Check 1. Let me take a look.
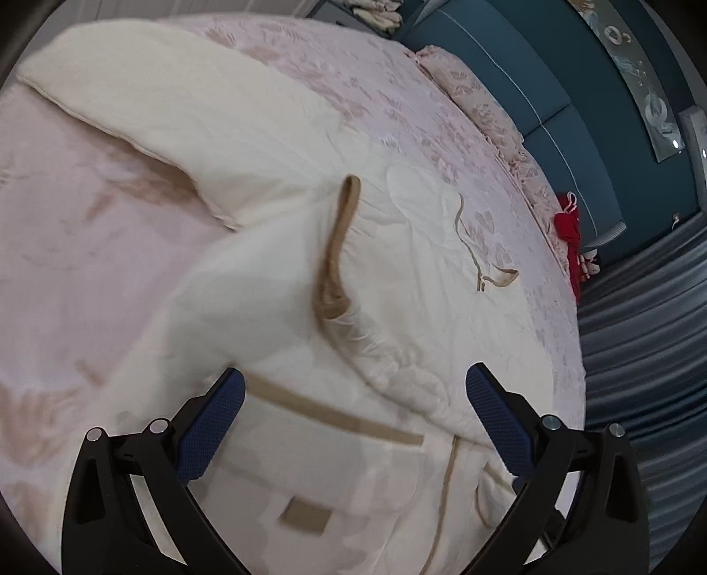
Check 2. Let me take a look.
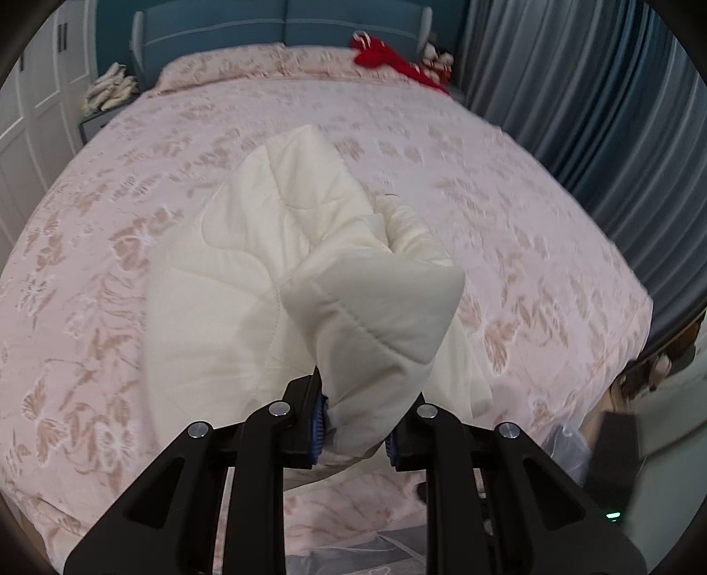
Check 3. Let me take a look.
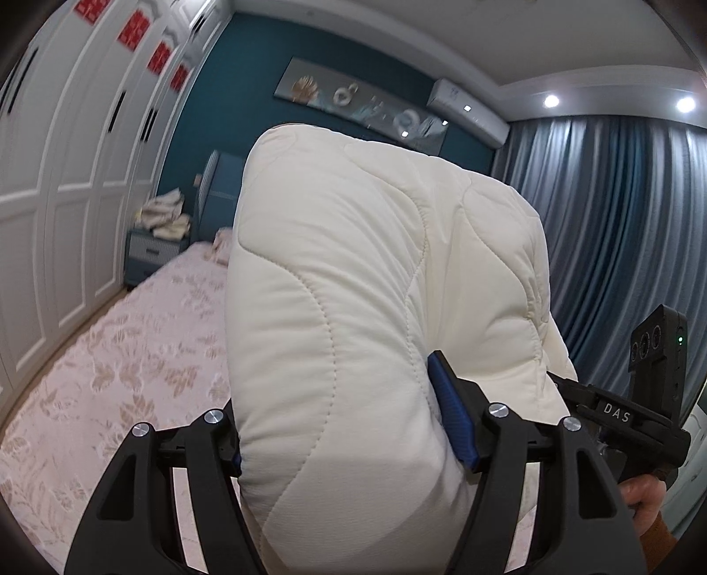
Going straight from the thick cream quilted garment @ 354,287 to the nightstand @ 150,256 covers 1889 millimetres.
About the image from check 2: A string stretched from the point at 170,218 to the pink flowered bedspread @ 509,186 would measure 763 millimetres.
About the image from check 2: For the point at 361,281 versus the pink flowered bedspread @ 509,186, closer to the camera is the point at 361,281.
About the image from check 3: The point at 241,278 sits 91 millimetres from the camera.
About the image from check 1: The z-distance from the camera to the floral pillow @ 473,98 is 902 millimetres.
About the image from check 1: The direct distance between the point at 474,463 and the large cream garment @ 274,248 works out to 271 millimetres.
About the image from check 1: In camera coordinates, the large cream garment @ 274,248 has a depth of 155 millimetres.
